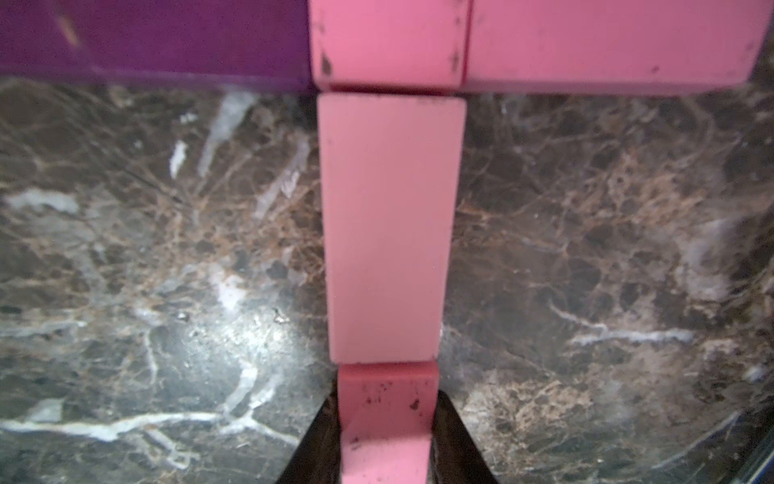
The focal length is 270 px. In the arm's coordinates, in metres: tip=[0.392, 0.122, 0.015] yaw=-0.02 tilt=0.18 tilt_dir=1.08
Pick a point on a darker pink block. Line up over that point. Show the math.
Darker pink block: at (385, 439)
Where the gripper would land: (385, 403)
Gap right in the picture ~ -0.001 m
Gap up in the picture ~ 0.000 m
Picture right, in the arm's axes = (cos(yaw), sin(yaw)) = (cos(-0.02), sin(-0.02)) = (1.000, -0.020)
Picture up, in the arm's axes = (-sin(yaw), cos(yaw)) = (0.020, 1.000)
Move = gap right * picture right + gap up * picture up = -0.001 * (1.000, -0.020) + 0.000 * (0.020, 1.000) = (-0.001, 0.000) m
New position = tip + move = (0.392, 0.122) + (-0.001, 0.000) = (0.391, 0.122) m
Length of the move = sqrt((-0.001)**2 + 0.000**2) = 0.001 m
Lined up before the move (within 0.02 m)? 0.001 < 0.02, so yes
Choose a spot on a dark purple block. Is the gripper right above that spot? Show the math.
Dark purple block: at (160, 38)
Where the gripper would land: (385, 403)
Gap right in the picture ~ -0.042 m
Gap up in the picture ~ 0.095 m
Picture right, in the arm's axes = (cos(yaw), sin(yaw)) = (cos(-0.02), sin(-0.02)) = (1.000, -0.020)
Picture up, in the arm's axes = (-sin(yaw), cos(yaw)) = (0.020, 1.000)
Move = gap right * picture right + gap up * picture up = -0.042 * (1.000, -0.020) + 0.095 * (0.020, 1.000) = (-0.040, 0.096) m
New position = tip + move = (0.392, 0.122) + (-0.040, 0.096) = (0.352, 0.218) m
Length of the move = sqrt((-0.040)**2 + 0.096**2) = 0.104 m
Lined up (within 0.02 m)? 0.104 >= 0.02, so no
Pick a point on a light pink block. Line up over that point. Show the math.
Light pink block: at (387, 226)
Where the gripper would land: (385, 403)
Gap right in the picture ~ -0.001 m
Gap up in the picture ~ 0.063 m
Picture right, in the arm's axes = (cos(yaw), sin(yaw)) = (cos(-0.02), sin(-0.02)) = (1.000, -0.020)
Picture up, in the arm's axes = (-sin(yaw), cos(yaw)) = (0.020, 1.000)
Move = gap right * picture right + gap up * picture up = -0.001 * (1.000, -0.020) + 0.063 * (0.020, 1.000) = (0.000, 0.063) m
New position = tip + move = (0.392, 0.122) + (0.000, 0.063) = (0.392, 0.185) m
Length of the move = sqrt(0.000**2 + 0.063**2) = 0.063 m
Lined up before the move (within 0.02 m)? 0.063 >= 0.02, so no
